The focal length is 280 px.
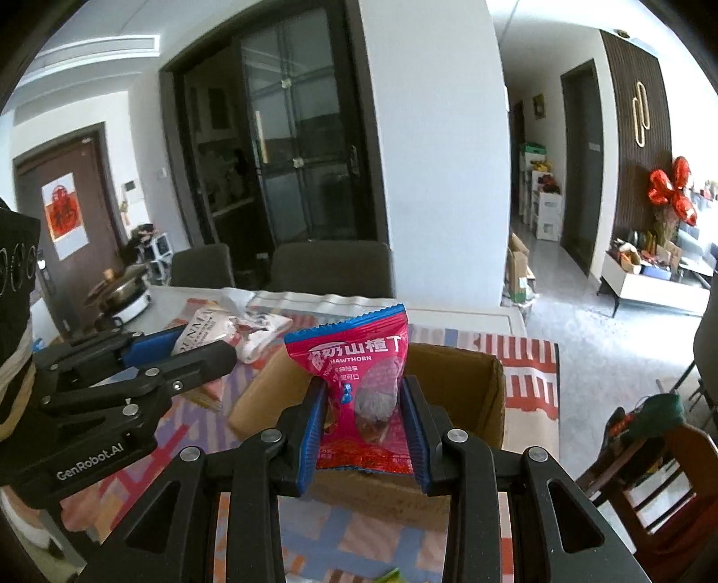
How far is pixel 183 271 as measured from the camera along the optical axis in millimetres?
954

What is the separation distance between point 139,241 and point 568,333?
3238mm

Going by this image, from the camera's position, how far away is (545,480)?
0.052 meters

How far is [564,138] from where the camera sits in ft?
6.711

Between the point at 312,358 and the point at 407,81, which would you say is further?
the point at 407,81

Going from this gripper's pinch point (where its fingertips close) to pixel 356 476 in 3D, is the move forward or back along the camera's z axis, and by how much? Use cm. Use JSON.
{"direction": "forward", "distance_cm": 3.4}

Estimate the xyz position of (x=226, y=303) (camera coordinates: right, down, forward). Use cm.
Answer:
(-28.8, -1.1, 53.3)

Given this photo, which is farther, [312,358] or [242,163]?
[242,163]

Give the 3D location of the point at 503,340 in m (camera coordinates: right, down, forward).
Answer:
(0.255, 0.057, 0.456)

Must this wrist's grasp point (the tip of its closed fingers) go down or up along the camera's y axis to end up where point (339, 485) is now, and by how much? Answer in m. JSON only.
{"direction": "down", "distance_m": 0.104}

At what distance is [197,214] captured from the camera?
175.9 centimetres

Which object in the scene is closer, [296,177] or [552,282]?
[296,177]

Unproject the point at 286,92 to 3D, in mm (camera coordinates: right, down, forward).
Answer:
(-422, -1187, 1125)

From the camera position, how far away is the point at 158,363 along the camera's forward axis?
0.327 feet

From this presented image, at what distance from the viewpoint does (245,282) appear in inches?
89.77

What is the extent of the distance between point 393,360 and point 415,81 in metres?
1.283

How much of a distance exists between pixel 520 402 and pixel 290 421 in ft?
1.240

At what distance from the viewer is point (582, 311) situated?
1.576 m

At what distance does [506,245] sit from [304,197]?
1117 mm

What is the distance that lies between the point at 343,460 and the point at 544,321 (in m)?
1.908

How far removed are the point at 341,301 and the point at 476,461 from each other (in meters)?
0.598

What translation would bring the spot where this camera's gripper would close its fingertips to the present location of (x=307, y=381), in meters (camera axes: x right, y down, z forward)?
(-0.074, 0.057, 0.217)

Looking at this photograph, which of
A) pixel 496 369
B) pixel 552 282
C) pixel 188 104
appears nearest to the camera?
pixel 496 369

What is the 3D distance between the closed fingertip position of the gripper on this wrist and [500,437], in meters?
0.123

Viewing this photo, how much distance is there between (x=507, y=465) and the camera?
0.064 m

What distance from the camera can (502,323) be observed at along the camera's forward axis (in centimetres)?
51.4

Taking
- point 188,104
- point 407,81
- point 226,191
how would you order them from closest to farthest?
point 407,81
point 188,104
point 226,191
